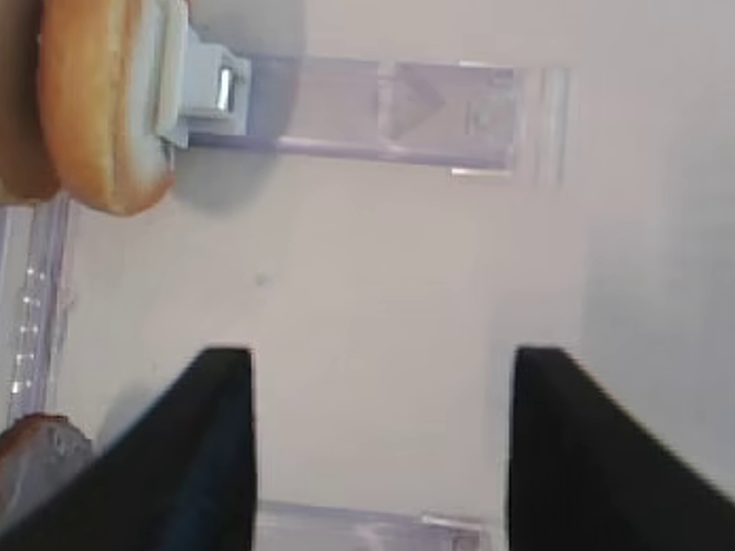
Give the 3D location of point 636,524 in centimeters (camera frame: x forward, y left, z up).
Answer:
(8.1, -2.1, -1.9)

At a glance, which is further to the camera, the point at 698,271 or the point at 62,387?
the point at 62,387

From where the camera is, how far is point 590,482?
0.290 ft

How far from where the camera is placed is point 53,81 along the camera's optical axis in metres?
0.263

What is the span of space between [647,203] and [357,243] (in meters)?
0.095

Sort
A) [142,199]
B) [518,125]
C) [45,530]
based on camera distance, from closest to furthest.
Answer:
[45,530] → [142,199] → [518,125]

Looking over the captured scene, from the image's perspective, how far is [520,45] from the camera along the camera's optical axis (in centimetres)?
33.7

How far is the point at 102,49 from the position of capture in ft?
0.841

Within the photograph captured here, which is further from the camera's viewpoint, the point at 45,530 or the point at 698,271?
the point at 698,271

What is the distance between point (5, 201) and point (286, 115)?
98 millimetres

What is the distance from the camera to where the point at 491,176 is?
33.8 centimetres

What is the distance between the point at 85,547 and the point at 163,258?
281mm

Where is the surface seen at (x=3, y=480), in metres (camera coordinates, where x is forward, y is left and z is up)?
(0.280, 0.096, -0.054)

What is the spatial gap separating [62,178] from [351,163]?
0.327 feet

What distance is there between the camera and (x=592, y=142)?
333 mm

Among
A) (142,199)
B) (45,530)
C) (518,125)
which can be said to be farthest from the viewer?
(518,125)

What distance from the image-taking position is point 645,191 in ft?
1.085

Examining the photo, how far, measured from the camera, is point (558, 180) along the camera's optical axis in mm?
335

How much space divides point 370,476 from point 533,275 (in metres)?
0.084

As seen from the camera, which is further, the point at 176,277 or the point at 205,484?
the point at 176,277

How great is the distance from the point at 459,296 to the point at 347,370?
0.044 metres

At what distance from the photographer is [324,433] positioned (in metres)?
0.345

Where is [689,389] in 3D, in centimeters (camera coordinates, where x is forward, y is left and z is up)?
(32.8, -10.2, -3.6)
